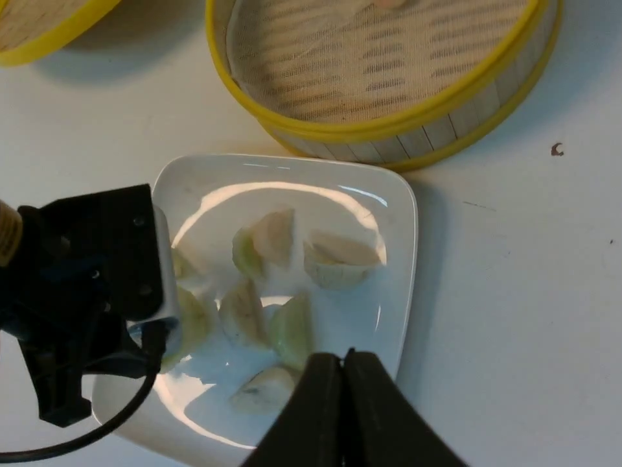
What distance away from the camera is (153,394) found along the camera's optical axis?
471 mm

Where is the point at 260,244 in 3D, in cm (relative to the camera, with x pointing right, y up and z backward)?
(-4.0, -0.9, -46.6)

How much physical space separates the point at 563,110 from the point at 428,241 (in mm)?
130

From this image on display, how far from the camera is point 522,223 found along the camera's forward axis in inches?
15.75

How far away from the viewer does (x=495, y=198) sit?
0.412m

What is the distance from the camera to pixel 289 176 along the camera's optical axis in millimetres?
474

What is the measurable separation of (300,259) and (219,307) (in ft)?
0.259

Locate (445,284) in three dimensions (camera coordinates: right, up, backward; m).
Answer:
(0.094, -0.036, -0.409)

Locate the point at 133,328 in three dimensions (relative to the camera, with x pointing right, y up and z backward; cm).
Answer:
(-9.4, -5.0, -31.4)

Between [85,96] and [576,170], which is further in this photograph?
[85,96]

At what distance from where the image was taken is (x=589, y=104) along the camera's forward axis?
405mm

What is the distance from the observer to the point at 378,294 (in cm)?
42.0

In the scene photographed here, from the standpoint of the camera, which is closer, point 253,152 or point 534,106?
point 534,106

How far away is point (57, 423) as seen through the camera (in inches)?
12.89

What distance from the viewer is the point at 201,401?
0.454 m

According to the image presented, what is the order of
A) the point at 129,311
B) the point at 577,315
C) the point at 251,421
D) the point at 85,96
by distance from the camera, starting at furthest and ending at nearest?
the point at 85,96 → the point at 251,421 → the point at 577,315 → the point at 129,311

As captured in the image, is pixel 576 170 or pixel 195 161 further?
pixel 195 161

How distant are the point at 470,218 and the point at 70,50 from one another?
0.479 meters

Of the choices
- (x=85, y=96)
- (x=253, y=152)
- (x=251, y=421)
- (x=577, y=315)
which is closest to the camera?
(x=577, y=315)

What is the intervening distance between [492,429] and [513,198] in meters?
0.155

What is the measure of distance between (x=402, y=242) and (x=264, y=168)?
0.135 meters

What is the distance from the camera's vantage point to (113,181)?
0.567 m

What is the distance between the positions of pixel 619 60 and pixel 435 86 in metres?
0.126
